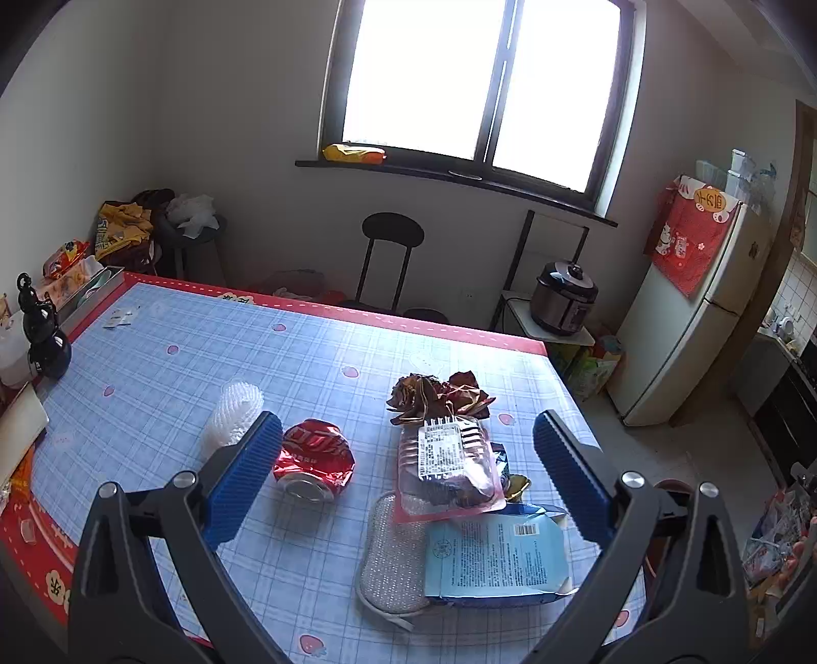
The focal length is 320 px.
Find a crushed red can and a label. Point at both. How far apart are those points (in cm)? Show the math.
Crushed red can: pixel (302, 471), depth ~ 32.9 cm
Label: pixel (440, 441), depth ~ 35.5 cm
Offset across the image ~ 16.8 cm
Depth offset = 35.5 - 32.9 = 2.6 cm
Distance = sqrt(offset across the image**2 + depth offset**2) = sqrt(16.8**2 + 2.6**2) = 17.0 cm
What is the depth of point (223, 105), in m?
0.922
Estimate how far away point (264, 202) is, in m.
1.218
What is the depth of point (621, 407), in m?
1.500
